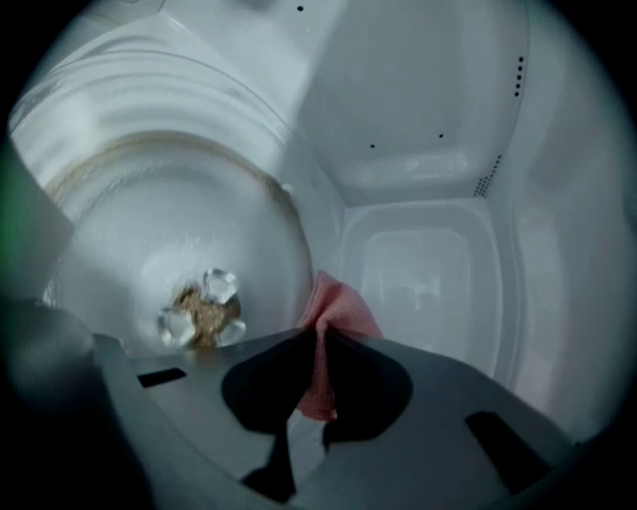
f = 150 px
depth of the spot at pixel (306,150)
Give it in millimeters. Return JSON. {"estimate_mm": 113}
The spot at pixel (322,327) vs the spot at pixel (421,295), which is nearer the lens? Return JSON. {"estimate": "spot at pixel (322,327)"}
what is distance of the spot at pixel (426,302) to the camera
Give it in millimeters. Return JSON. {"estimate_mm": 133}
